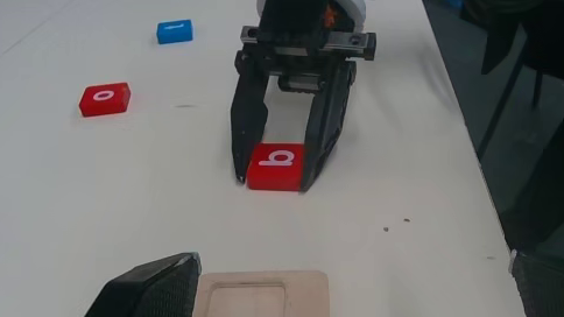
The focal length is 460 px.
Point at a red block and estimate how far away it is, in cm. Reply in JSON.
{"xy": [107, 98], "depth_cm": 32.6}
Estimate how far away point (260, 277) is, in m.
0.213
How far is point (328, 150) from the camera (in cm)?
26.8
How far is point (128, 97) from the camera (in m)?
0.340
